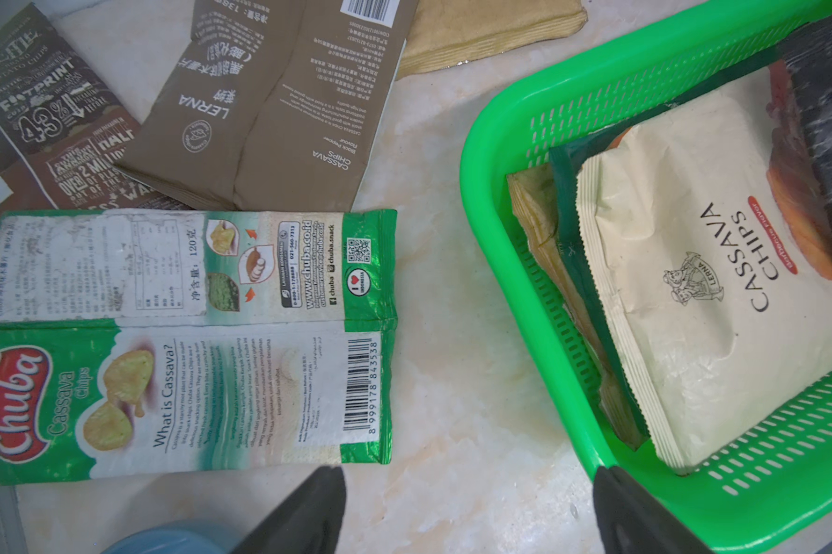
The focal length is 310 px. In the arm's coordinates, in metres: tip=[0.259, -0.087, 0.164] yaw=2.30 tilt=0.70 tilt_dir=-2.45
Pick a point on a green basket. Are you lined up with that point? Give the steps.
Green basket: at (821, 449)
Going straight down, the gripper lands at: (453, 412)
Offset right in the image: about 0.200 m
Offset up in the image: about -0.011 m
Image right, in the arm's axes = (cos(yaw), sin(yaw)) = (cos(2.30), sin(2.30)) = (-0.666, 0.746)
Image up, in the arm's axes = (-sin(yaw), cos(yaw)) = (-0.746, -0.666)
Move = offset right * image right + offset up * image up = 0.200 * (-0.666, 0.746) + (-0.011) * (-0.746, -0.666) = (-0.125, 0.157) m
Goal = tip + move = (0.259, -0.087) + (-0.125, 0.157) = (0.134, 0.070) m
Distance to move = sqrt((-0.125)^2 + 0.157^2) = 0.201 m
Lined up (within 0.02 m)? 0.201 >= 0.02, so no
